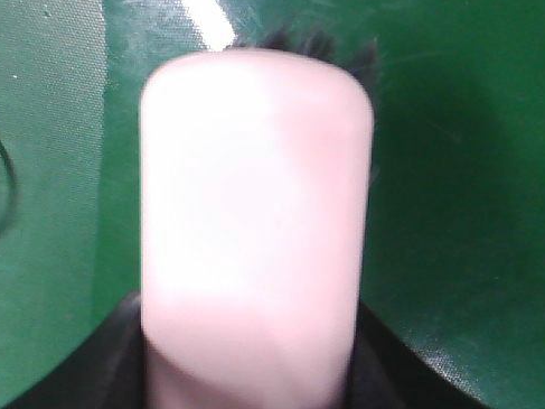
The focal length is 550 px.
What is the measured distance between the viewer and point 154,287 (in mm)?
102

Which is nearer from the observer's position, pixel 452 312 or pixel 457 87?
pixel 457 87

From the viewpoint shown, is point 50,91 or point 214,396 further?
point 50,91

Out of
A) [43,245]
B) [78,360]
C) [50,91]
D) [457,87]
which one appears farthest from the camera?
[43,245]

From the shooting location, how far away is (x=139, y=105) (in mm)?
216

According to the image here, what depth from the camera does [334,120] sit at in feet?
0.31

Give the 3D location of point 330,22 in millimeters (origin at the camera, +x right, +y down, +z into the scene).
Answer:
(20, -64, 197)

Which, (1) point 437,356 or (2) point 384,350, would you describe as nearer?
(2) point 384,350

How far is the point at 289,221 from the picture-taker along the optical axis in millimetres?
97

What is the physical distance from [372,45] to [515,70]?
0.157 ft

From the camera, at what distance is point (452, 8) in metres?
0.19

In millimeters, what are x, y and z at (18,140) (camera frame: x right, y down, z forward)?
(-108, -27, 229)

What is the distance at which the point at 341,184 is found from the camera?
9.9 centimetres

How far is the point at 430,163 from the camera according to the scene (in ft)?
0.68

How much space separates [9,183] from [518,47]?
0.21 meters

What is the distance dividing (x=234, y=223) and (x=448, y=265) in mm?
144

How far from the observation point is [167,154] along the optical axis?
3.80 inches

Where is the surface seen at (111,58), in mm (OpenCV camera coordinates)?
(-63, -57, 212)

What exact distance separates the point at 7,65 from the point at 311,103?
0.17 metres

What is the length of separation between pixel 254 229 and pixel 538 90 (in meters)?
0.14

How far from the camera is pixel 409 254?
22.0 centimetres

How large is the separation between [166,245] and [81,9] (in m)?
0.15

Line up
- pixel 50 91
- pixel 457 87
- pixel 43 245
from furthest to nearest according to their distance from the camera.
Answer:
pixel 43 245 > pixel 50 91 > pixel 457 87
